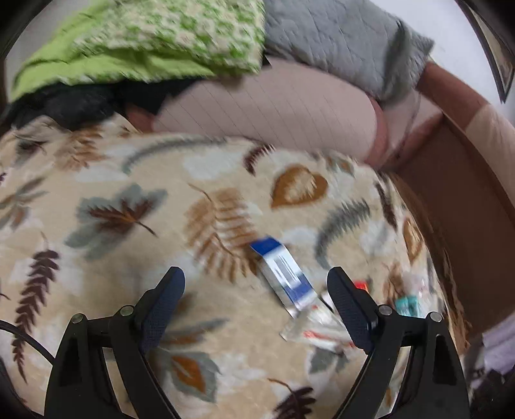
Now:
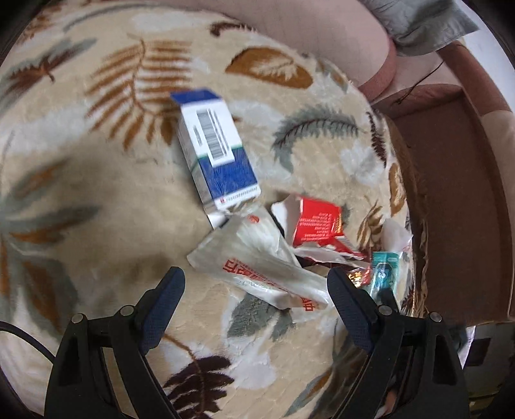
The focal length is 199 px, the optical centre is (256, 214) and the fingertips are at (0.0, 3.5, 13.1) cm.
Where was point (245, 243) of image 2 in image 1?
[312, 321]
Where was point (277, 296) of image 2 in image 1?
[335, 345]
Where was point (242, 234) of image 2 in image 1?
[310, 316]
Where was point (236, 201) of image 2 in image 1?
[305, 302]
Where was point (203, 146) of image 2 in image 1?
[282, 278]
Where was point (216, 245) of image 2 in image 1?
[296, 325]
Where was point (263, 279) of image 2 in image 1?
[325, 338]
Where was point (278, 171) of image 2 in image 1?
[321, 273]
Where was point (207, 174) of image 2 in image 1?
[288, 293]
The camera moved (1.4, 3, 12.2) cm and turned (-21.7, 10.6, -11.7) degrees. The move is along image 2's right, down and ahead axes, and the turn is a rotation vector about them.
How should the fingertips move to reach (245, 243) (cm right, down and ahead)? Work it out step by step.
Same point in image 1: (312, 321)
Lens distortion: too large to triangulate
Depth by eye ≈ 13.3 cm
Right of the camera = (x - centre x) · depth / focal length = (245 - 256) · 13.3 / 199 = -0.7 cm
Down from the camera = (y - centre y) · depth / focal length = (243 - 214) · 13.3 / 199 = 1.9 cm
Offset = (right, down, depth) - fingertips = (-0.7, 1.9, 13.3) - (0.0, 3.5, 13.1) = (-0.7, -1.6, 0.2) cm
Between the fingers? maybe
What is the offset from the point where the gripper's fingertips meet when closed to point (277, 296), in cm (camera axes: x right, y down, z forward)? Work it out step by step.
Same point in image 1: (335, 345)
Lens distortion: too large to triangulate
Depth by eye ≈ 14.0 cm
Right of the camera ≈ 1.6 cm
Down from the camera ≈ 6.2 cm
Offset = (right, down, depth) - fingertips = (1.6, 6.2, 14.0) - (0.0, 3.5, 13.1) = (1.6, 2.7, 0.9) cm
Between the fingers? no
